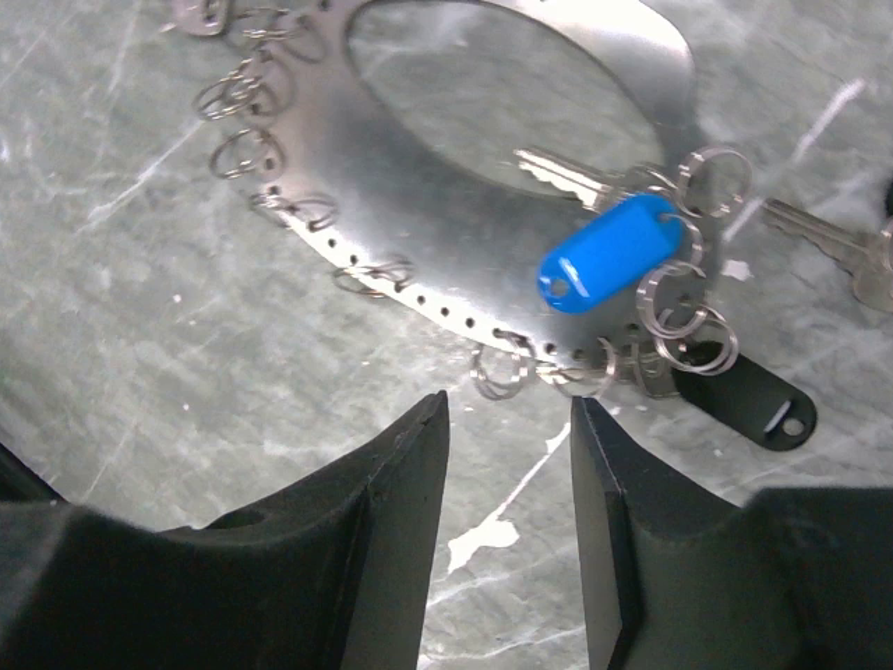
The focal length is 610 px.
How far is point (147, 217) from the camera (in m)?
0.232
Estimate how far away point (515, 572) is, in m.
0.225
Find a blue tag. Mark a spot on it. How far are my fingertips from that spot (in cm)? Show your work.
Where the fingertips would meet: pixel (510, 408), depth ~ 14.9 cm
Blue tag: pixel (620, 247), depth ~ 18.4 cm
Ahead = object depth - fingertip depth = 18.4 - 14.9 = 3.5 cm
Right of the fingertips ~ 3.2 cm
Down from the fingertips ~ -4.4 cm
Distance = sqrt(ahead**2 + right**2 + down**2) = sqrt(3.5**2 + 3.2**2 + (-4.4)**2) = 6.5 cm
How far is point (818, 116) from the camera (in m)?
0.176
